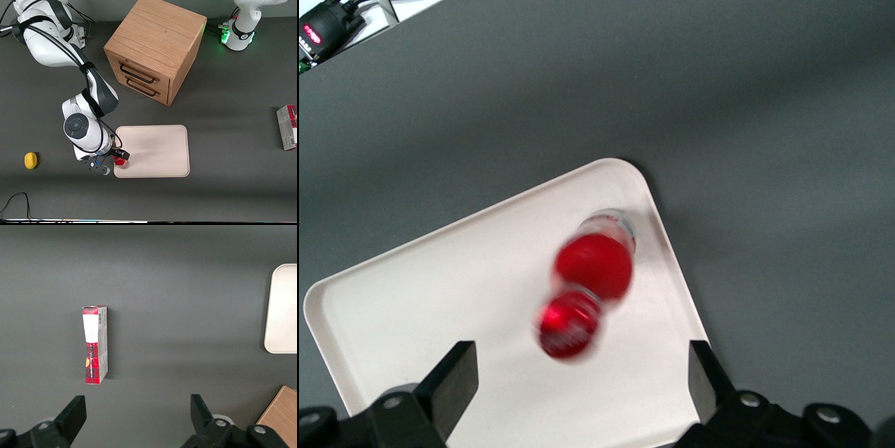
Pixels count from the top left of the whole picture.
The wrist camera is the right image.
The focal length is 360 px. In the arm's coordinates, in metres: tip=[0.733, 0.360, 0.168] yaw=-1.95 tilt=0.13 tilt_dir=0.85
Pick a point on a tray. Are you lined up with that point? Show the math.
Tray: at (440, 299)
Going straight down, the gripper lands at: (585, 332)
Error right in the picture: about -0.173 m
Error up in the picture: about -0.033 m (measured parallel to the ground, though from here the point appears above the landing spot)
Picture right, in the arm's axes = (cos(yaw), sin(yaw)) = (cos(-1.95), sin(-1.95)) = (-0.370, -0.929)
Picture up, in the arm's axes = (-sin(yaw), cos(yaw)) = (0.929, -0.370)
Move = error right * picture right + error up * picture up = -0.173 * (-0.370, -0.929) + (-0.033) * (0.929, -0.370) = (0.033, 0.173) m
Goal = tip + move = (0.733, 0.360) + (0.033, 0.173) = (0.766, 0.533) m
Length of the move = sqrt(0.033^2 + 0.173^2) = 0.176 m
Lined up (within 0.02 m)? 0.176 >= 0.02, so no
